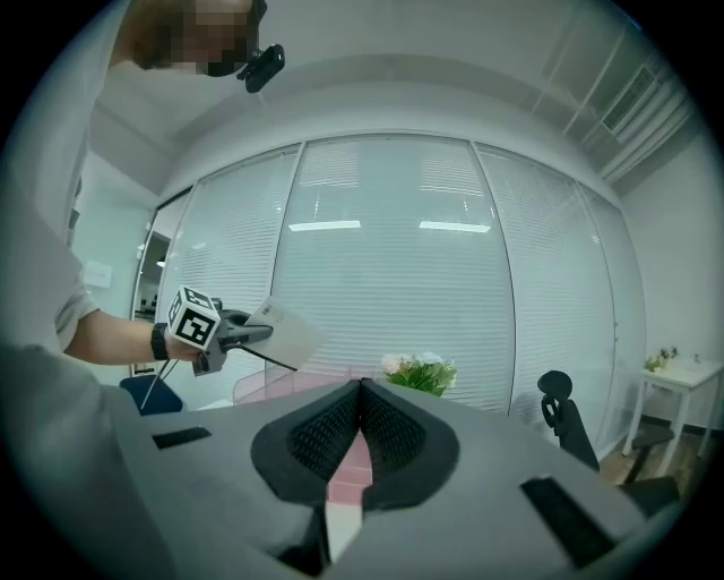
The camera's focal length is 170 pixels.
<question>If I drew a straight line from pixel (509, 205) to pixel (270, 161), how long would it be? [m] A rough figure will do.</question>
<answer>around 1.54 meters</answer>
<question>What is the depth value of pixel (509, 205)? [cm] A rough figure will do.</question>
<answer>around 72 centimeters</answer>
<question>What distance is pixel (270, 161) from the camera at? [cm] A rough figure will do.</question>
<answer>around 94 centimeters</answer>
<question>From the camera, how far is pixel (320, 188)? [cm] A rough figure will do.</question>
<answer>around 82 centimeters</answer>
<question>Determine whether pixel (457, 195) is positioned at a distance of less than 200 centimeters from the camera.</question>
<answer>yes</answer>
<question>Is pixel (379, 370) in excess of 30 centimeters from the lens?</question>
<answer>yes</answer>
